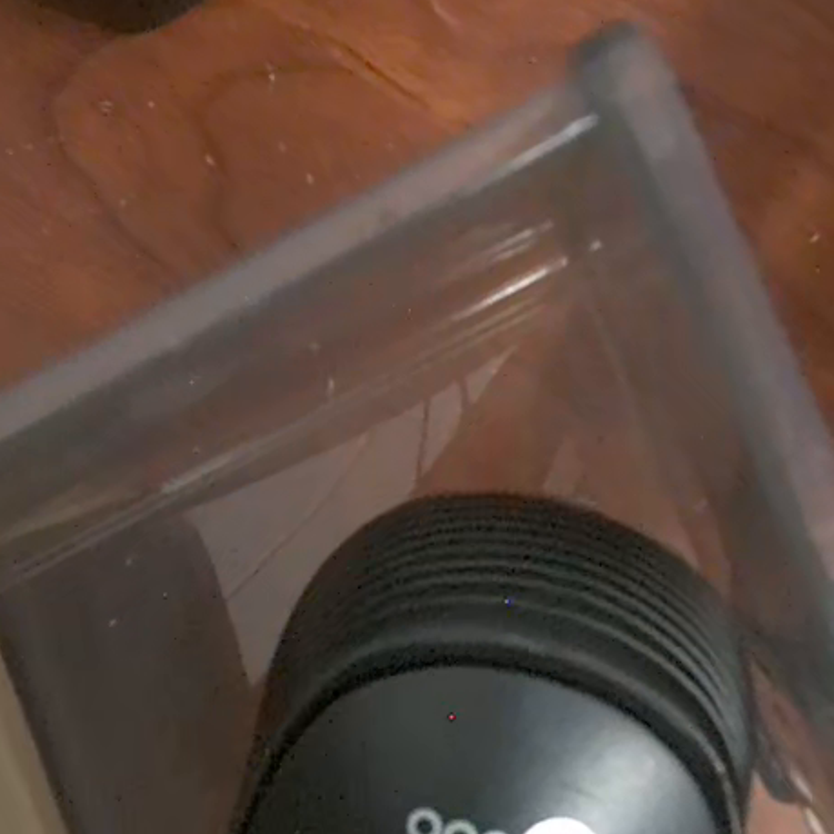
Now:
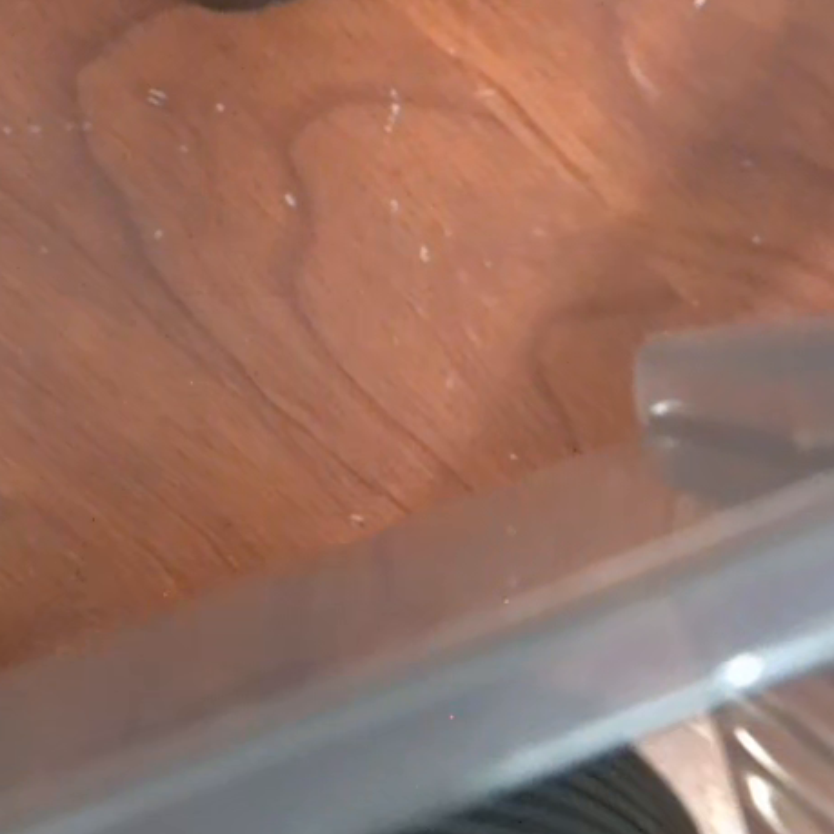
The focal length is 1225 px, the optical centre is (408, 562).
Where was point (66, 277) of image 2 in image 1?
[64, 248]
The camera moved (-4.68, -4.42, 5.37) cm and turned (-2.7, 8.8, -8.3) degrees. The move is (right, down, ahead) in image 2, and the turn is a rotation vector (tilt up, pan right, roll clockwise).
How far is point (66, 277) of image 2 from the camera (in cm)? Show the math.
Same point in image 1: (64, 248)
Lens distortion: small, but non-square pixels can throw off triangulation
Depth by eye ~ 18.1 cm
